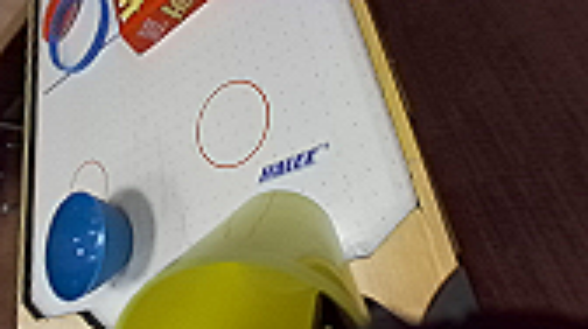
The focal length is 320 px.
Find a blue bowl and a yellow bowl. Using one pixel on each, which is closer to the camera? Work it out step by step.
Blue bowl: at (82, 246), depth ≈ 51.9 cm
Yellow bowl: at (246, 281), depth ≈ 15.4 cm
Compare the depths: 15.4 < 51.9
Answer: yellow bowl
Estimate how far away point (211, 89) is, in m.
0.456
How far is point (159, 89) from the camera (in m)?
0.520
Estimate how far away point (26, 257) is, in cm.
62.2
